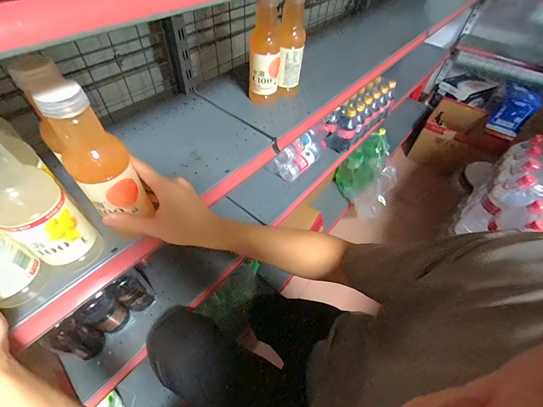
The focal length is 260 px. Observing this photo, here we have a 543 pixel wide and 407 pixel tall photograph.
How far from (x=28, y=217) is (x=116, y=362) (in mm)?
460

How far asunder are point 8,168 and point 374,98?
1036 millimetres

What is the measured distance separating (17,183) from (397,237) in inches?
56.90

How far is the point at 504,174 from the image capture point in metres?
0.989

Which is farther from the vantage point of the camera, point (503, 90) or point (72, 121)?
point (503, 90)

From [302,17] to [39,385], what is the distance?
677 millimetres

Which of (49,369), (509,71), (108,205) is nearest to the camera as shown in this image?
(108,205)

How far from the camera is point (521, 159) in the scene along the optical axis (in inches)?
37.30

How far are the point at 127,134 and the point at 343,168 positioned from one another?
103.7cm

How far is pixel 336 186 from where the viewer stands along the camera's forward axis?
139.9 centimetres

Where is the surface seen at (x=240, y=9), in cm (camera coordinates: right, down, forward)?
(-7.7, -48.5, 65.9)

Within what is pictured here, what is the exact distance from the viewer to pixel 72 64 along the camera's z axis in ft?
1.526

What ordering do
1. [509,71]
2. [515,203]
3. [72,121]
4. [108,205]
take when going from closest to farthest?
1. [72,121]
2. [108,205]
3. [515,203]
4. [509,71]

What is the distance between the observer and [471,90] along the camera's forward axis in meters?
1.903

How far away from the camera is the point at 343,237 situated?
149.1cm

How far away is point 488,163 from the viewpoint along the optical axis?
5.769 ft

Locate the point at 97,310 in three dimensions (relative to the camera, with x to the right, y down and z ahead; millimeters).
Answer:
(-339, 209, 514)

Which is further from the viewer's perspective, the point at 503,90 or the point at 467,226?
the point at 503,90

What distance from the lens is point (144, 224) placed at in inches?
13.48

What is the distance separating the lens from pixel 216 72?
692 millimetres

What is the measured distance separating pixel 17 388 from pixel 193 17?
66.0 cm

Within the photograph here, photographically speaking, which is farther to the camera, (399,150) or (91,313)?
(399,150)

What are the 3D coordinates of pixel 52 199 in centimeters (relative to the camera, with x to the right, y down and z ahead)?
(-23.8, -0.4, 28.7)
